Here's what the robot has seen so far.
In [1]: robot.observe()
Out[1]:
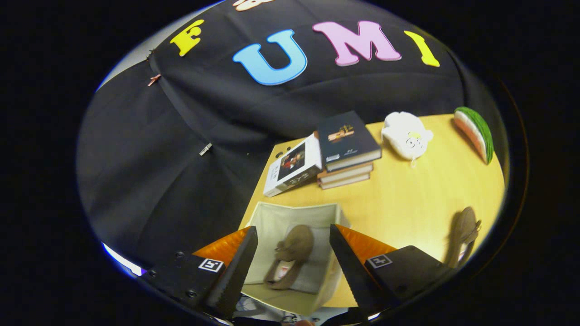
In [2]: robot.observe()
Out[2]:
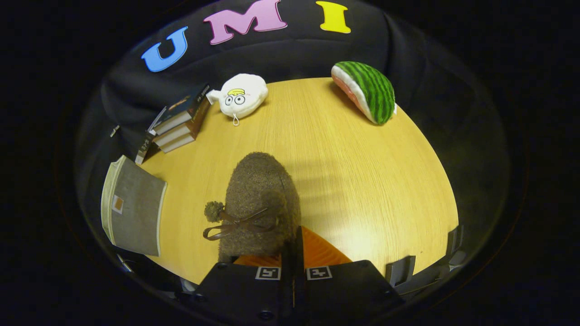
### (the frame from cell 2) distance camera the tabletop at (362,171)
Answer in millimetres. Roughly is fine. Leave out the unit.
267

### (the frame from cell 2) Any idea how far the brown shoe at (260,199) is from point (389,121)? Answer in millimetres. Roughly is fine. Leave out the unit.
405

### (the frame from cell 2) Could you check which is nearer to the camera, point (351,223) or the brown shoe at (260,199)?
brown shoe at (260,199)

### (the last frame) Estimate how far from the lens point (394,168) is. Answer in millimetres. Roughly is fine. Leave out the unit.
259

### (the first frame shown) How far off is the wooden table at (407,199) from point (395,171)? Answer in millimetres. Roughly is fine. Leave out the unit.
115

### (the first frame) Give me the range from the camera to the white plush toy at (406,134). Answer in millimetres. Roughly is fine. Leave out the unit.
353

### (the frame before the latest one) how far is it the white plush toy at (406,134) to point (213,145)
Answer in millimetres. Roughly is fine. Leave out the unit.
1040

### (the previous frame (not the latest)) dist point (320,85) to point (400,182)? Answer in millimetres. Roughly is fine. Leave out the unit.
562

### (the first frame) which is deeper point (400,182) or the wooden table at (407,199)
point (400,182)

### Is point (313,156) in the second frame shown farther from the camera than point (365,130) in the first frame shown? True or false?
false

